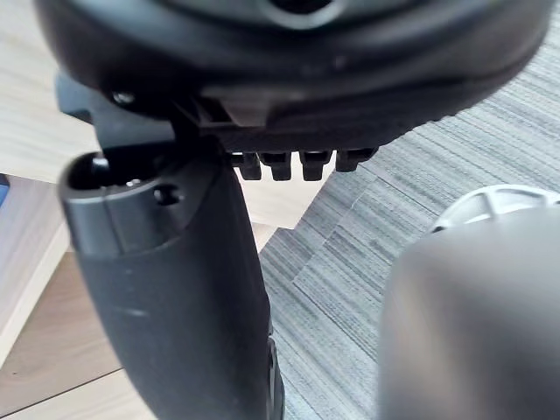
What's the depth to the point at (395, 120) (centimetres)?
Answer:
6.0 centimetres
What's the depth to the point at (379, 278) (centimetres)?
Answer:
57.2 centimetres
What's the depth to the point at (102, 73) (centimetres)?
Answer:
4.6 centimetres
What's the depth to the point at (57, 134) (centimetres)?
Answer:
17.1 centimetres
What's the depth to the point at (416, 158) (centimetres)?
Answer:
56.3 centimetres
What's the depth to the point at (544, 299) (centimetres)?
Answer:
10.7 centimetres
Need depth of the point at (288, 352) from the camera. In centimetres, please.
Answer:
63.2 centimetres
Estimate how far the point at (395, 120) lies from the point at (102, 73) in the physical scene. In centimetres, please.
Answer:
5.8 centimetres
